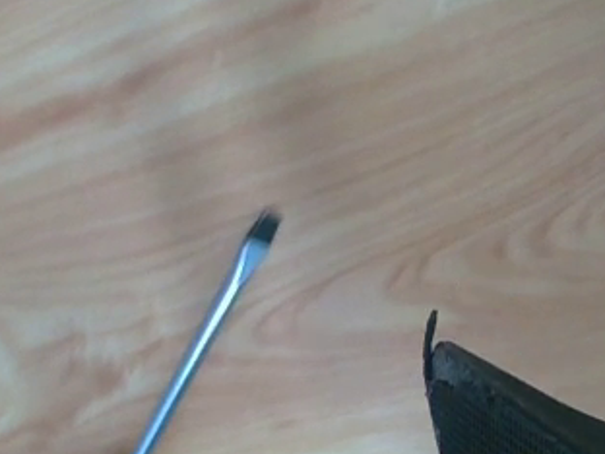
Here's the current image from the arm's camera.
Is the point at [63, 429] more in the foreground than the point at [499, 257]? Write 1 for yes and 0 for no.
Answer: 0
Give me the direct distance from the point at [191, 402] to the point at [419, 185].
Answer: 99 mm
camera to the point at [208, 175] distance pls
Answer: 248 mm
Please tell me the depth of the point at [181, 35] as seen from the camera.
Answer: 240 mm
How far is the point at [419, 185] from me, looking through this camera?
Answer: 237 mm
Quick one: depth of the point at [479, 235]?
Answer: 238 mm
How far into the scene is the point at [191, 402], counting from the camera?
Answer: 266 mm
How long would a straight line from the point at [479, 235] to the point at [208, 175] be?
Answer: 78 mm
